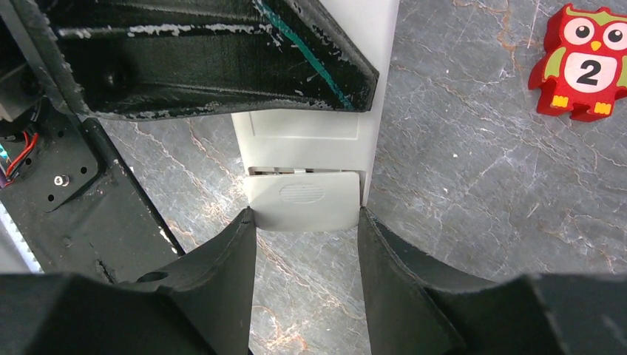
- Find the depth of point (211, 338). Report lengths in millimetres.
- 71 millimeters
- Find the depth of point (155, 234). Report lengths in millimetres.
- 270 millimeters
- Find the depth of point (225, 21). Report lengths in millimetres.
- 77 millimeters
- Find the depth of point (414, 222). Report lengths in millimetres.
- 238 millimeters
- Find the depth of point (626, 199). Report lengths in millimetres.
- 217 millimeters
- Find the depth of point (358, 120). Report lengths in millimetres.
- 113 millimeters
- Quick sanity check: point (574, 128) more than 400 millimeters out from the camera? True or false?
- false
